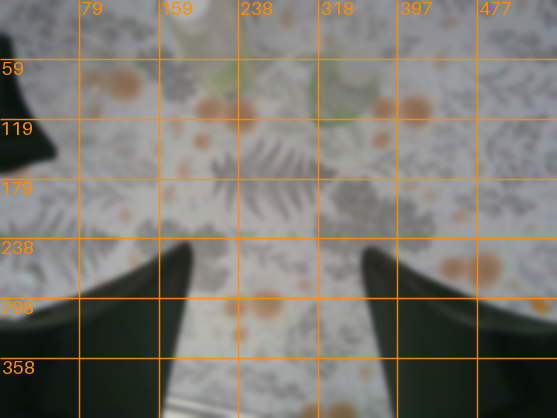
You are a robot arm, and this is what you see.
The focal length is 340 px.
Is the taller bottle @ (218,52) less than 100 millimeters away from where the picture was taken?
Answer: no
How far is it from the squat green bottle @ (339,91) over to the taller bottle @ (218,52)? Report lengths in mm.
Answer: around 112 millimeters
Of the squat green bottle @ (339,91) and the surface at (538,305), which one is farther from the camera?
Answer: the surface at (538,305)
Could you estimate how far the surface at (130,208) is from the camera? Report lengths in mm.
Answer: around 430 millimeters
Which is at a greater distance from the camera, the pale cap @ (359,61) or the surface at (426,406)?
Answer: the pale cap @ (359,61)
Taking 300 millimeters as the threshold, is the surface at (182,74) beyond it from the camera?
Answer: yes
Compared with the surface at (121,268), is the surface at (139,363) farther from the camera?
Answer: no
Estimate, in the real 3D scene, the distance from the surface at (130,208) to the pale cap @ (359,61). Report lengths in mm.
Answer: around 321 millimeters
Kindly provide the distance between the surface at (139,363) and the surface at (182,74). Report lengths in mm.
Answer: around 392 millimeters
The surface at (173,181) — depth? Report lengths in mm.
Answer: around 427 millimeters
